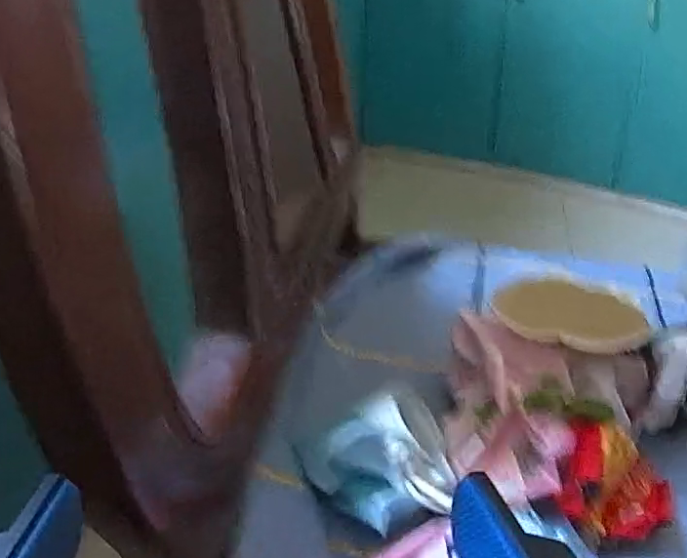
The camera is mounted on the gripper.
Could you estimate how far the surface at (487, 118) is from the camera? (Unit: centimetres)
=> about 186.2 centimetres
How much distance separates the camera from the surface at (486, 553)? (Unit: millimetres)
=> about 98 millimetres
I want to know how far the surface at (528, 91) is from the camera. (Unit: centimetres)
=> about 178.1 centimetres
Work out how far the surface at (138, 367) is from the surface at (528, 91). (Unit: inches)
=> about 72.1 inches
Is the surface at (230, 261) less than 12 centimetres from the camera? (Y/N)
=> N
